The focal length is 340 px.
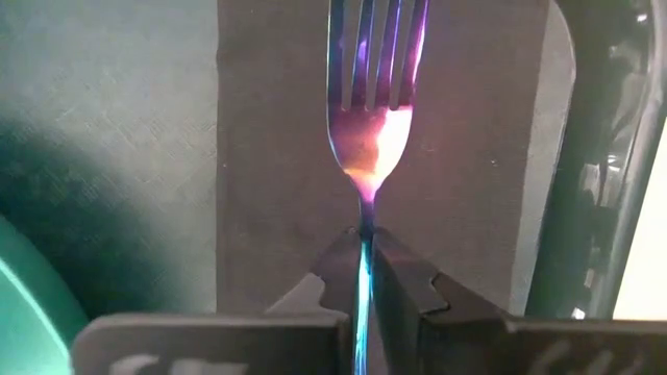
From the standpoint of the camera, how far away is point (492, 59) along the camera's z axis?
0.113m

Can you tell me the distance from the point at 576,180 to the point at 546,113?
26mm

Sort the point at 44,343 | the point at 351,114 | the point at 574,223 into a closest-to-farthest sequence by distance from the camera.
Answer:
the point at 351,114 → the point at 574,223 → the point at 44,343

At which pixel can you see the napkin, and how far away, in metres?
(270, 156), 0.124 metres

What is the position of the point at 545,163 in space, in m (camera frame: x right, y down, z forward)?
(0.075, -0.009, 0.119)

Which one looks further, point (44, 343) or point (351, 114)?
point (44, 343)

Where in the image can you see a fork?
(376, 94)

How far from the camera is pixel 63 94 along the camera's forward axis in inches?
5.10

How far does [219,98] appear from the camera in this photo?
0.402 ft

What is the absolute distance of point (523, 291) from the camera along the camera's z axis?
5.03 inches

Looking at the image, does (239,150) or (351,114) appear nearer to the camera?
(351,114)

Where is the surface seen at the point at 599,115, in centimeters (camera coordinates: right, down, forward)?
(8.8, -2.4, 11.1)

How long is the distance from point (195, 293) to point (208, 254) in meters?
0.018

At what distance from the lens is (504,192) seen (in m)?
0.120

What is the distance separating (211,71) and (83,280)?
0.103m

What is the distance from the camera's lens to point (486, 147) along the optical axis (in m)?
0.118

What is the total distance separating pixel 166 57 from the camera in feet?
0.411

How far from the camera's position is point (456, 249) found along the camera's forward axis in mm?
125

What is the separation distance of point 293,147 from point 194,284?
0.071 meters
